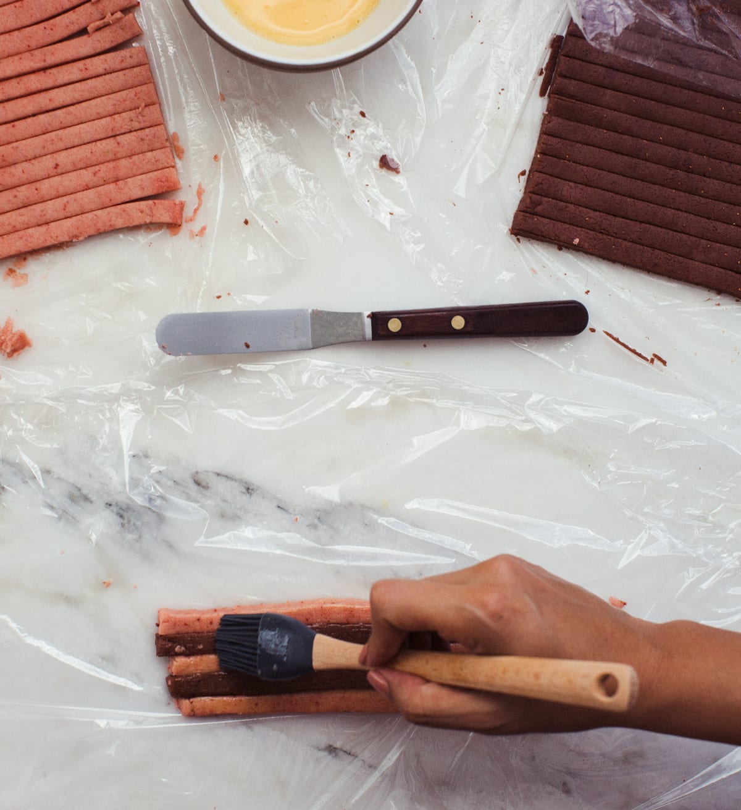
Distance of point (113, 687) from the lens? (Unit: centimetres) 55 cm
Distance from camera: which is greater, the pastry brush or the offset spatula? The offset spatula
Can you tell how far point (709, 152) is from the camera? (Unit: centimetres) 55 cm
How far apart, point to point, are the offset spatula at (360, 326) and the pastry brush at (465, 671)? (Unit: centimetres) 20 cm
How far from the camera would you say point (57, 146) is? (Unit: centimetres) 55 cm
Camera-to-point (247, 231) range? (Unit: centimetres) 56 cm
